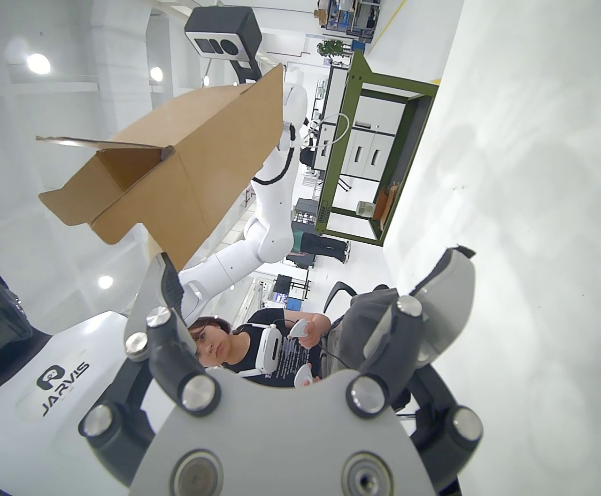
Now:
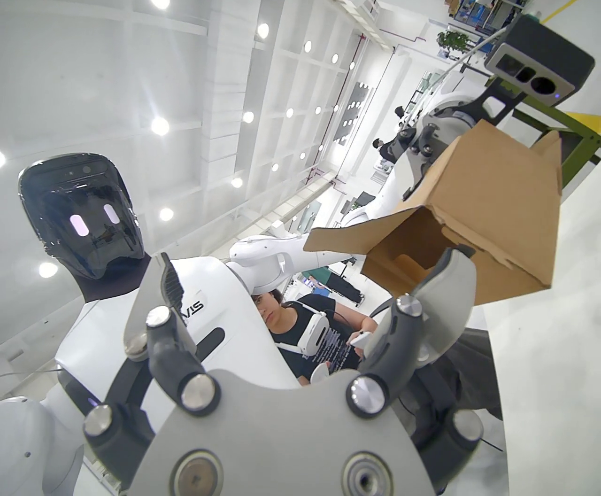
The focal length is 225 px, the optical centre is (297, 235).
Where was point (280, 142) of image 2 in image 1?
hidden
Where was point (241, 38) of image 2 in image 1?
[136, 86]
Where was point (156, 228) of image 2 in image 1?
[97, 299]
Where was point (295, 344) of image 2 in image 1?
[253, 366]
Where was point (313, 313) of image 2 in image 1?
[263, 328]
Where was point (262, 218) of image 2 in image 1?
[212, 255]
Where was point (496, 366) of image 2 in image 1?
hidden
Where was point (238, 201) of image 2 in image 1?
hidden
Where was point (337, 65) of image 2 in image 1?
hidden
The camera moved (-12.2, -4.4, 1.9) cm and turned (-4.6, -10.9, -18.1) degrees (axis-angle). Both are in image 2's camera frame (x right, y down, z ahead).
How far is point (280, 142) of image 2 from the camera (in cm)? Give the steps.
Match in image 1: hidden, so can't triangulate
Depth by eye ≈ 519.0 cm
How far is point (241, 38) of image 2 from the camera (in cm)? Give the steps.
Match in image 1: (136, 86)
Lens distortion: too large to triangulate
Depth by eye ≈ 342.8 cm
